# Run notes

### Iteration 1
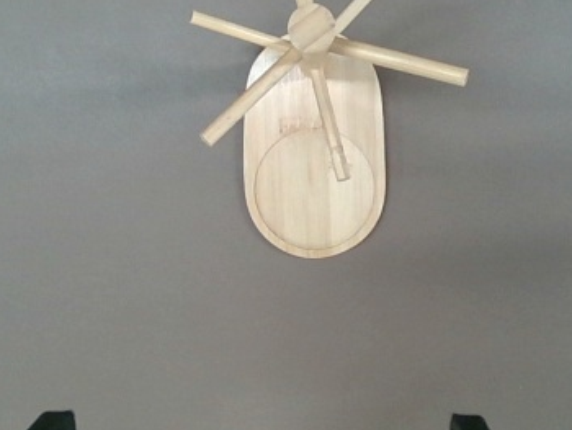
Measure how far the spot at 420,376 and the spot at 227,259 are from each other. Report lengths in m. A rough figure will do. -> 0.24 meters.
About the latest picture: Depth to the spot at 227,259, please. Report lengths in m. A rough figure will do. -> 0.65 meters.

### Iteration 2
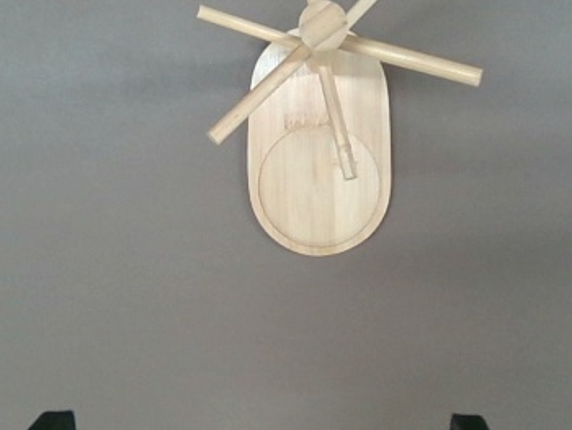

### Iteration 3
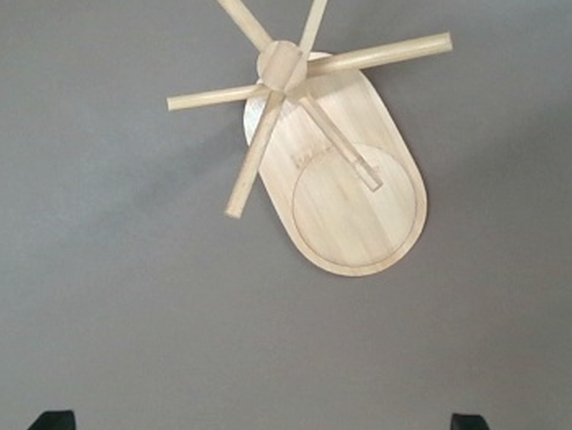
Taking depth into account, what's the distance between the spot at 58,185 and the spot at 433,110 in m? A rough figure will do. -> 0.37 meters.
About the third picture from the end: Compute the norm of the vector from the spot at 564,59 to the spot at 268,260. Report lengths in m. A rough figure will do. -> 0.35 meters.
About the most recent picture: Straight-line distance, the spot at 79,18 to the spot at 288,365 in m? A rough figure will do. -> 0.40 meters.
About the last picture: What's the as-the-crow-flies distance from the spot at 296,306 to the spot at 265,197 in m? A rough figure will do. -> 0.11 meters.
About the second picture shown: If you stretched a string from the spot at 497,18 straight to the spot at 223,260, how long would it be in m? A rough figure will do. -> 0.35 meters.
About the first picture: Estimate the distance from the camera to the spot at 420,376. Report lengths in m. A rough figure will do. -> 0.66 meters.
